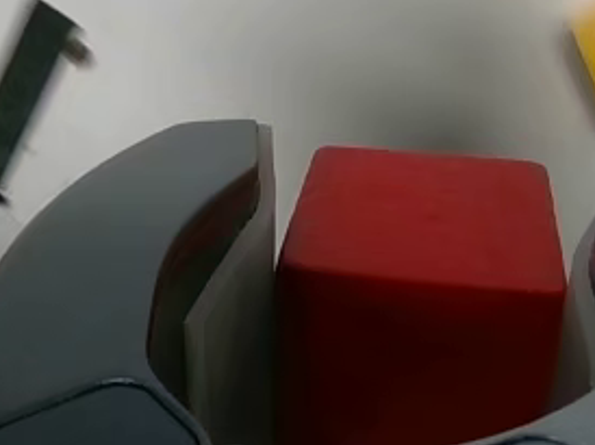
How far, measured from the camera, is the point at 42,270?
0.089 metres

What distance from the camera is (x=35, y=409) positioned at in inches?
2.91

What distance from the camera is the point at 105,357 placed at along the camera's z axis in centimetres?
7.8

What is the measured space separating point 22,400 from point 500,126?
0.763 feet

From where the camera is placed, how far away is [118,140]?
1.017 feet

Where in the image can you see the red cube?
(420, 300)

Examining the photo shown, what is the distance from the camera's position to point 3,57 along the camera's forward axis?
299mm

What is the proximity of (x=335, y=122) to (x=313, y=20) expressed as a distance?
0.118 ft

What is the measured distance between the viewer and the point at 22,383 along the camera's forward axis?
0.076 meters

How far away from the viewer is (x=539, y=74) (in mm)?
273

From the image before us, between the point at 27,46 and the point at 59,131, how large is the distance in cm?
3.3

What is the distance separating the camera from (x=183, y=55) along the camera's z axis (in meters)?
0.287

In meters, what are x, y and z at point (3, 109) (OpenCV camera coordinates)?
(-0.110, -0.042, 0.309)

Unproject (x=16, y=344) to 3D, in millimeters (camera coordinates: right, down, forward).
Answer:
(-27, 12, 80)

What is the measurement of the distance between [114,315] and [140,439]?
0.016 m
